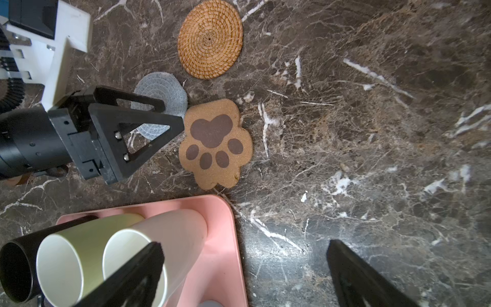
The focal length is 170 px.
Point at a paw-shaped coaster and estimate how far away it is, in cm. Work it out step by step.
Position in the image: (215, 148)
Edge pixels: (204, 103), (224, 186)
Apparent size = √((224 - 204)² + (186 - 103)²) = 85 px
Real size ≈ 11.8 cm
Distance = focal length × real size / apparent size = 170 × 11.8 / 85 = 23.6 cm
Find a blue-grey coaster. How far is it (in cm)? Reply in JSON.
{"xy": [159, 85], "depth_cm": 27.8}
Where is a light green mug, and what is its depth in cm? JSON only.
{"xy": [69, 259], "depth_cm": 23.2}
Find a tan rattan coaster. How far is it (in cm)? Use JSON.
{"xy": [210, 33], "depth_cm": 25.4}
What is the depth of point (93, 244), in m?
0.208
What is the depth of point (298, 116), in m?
0.225
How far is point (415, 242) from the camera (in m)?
0.192
